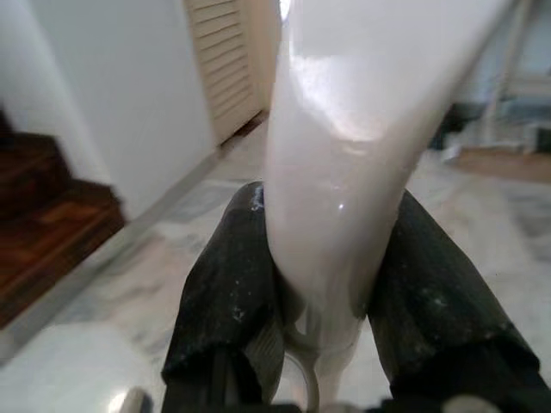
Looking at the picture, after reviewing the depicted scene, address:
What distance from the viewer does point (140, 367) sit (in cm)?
84.3

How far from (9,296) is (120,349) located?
30.9 centimetres

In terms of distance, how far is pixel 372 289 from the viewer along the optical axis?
0.065 metres

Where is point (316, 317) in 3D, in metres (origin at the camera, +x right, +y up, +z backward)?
(0.007, -0.021, -0.065)

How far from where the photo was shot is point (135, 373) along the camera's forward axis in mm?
834

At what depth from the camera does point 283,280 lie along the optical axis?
0.061 metres

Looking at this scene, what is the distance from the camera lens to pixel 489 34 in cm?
5.9

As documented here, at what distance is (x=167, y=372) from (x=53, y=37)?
3.606 ft

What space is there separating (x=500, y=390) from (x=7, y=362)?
45.60 inches

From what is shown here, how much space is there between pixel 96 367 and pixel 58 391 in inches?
3.53

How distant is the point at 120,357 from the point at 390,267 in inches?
38.44

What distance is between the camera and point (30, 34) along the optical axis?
877 millimetres

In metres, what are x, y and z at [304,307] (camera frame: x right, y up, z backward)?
(0.005, -0.019, -0.064)

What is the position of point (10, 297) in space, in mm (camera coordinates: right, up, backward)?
(-670, -235, -874)

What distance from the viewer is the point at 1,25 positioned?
35.71 inches

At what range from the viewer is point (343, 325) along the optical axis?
0.223ft

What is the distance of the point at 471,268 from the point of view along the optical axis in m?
0.060
